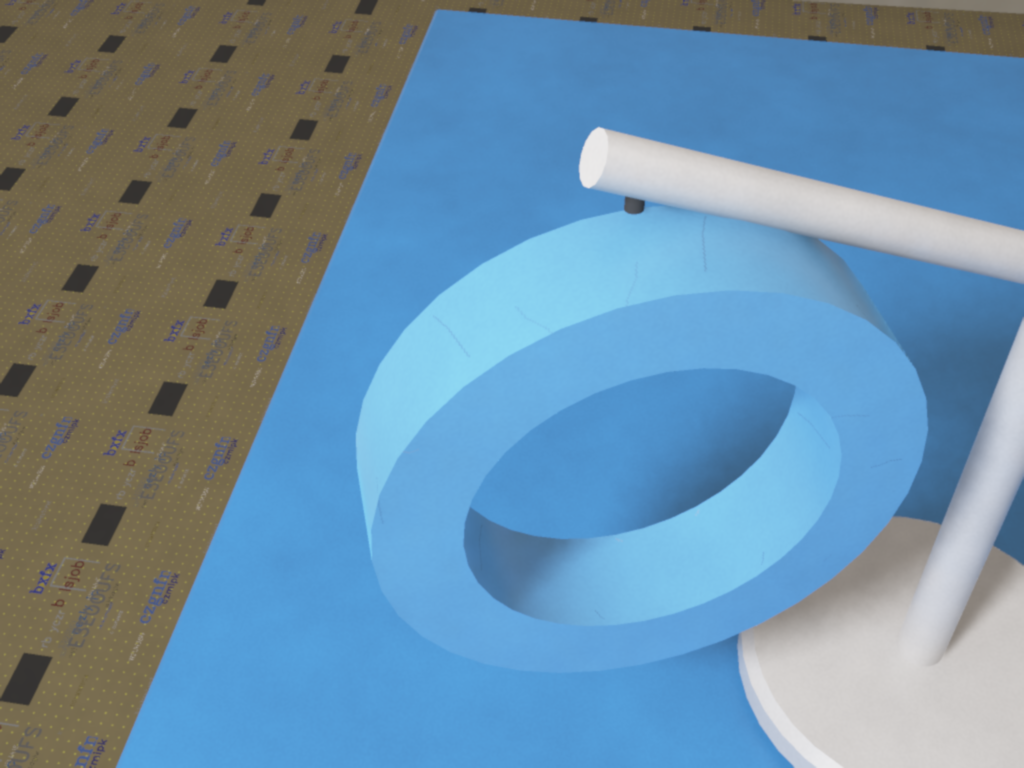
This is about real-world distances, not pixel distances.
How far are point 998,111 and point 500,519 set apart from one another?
0.333 metres

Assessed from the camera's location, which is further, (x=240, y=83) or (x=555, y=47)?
(x=240, y=83)

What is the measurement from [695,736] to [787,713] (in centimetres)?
2.7

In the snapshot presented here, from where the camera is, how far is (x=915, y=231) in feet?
0.754

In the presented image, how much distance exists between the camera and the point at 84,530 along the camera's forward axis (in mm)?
1537

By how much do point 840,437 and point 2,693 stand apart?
1343 mm

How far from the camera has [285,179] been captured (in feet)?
6.765

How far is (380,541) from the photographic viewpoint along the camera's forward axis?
0.755ft

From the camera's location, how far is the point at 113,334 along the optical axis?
1791 mm

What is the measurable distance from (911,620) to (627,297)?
182 mm

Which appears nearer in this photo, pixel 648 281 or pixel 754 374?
pixel 648 281

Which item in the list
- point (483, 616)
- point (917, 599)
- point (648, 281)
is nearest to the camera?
point (648, 281)

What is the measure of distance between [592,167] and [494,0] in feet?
7.893

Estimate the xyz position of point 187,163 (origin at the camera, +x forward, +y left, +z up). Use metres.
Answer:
(2.094, 0.550, 0.374)

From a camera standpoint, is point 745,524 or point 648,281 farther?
point 745,524

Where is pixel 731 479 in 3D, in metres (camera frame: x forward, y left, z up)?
(0.413, -0.073, -0.032)

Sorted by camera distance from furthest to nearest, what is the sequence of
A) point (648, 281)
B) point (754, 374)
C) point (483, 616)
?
point (754, 374)
point (483, 616)
point (648, 281)

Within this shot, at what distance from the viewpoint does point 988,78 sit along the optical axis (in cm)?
59.2

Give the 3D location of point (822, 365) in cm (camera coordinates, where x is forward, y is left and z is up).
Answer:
(22.1, -5.6, 0.3)

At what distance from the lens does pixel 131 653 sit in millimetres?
1411

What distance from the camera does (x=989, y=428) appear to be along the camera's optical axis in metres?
0.284

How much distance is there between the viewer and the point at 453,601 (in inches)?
9.78

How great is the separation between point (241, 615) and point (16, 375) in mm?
1491
